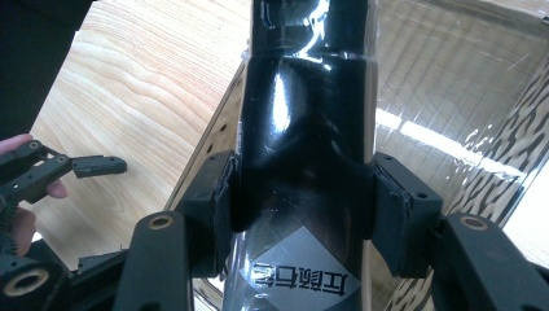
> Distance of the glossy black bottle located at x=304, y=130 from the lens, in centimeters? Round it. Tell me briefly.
The distance from the camera to the glossy black bottle located at x=304, y=130 is 8cm.
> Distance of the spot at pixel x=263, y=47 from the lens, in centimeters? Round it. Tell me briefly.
The distance from the camera to the spot at pixel x=263, y=47 is 8cm.
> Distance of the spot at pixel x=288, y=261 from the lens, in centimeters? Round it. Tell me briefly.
The distance from the camera to the spot at pixel x=288, y=261 is 8cm.
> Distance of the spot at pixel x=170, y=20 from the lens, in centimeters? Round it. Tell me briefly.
The distance from the camera to the spot at pixel x=170, y=20 is 28cm.
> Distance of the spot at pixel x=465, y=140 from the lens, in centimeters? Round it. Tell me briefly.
The distance from the camera to the spot at pixel x=465, y=140 is 19cm.
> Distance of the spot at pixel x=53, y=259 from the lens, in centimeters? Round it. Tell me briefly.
The distance from the camera to the spot at pixel x=53, y=259 is 32cm.
